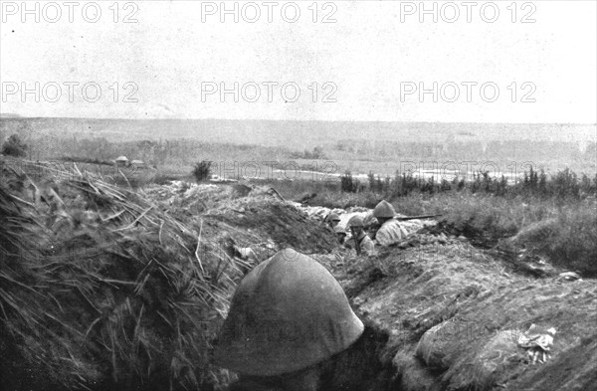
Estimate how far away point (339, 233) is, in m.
15.113
